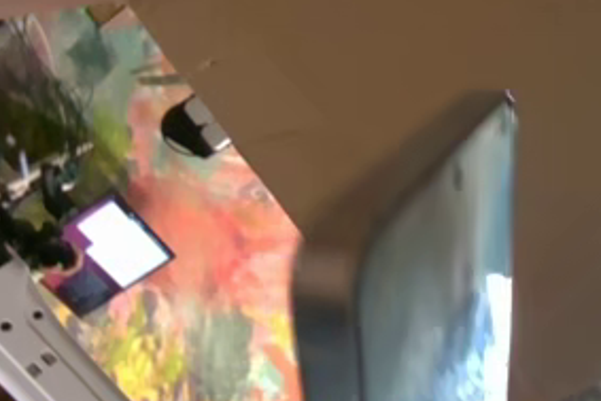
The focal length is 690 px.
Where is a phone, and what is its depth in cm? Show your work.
Location: (124, 251)
Opposite edges: (73, 216), (122, 291)
Apparent size = √((122 - 73)² + (291 - 216)²) = 90 px
Real size ≈ 31.3 cm
Depth = focal length × real size / apparent size = 690 × 31.3 / 90 = 240.0 cm
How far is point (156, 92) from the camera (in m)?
2.307
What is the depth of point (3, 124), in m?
2.224
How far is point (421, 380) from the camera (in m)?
0.093
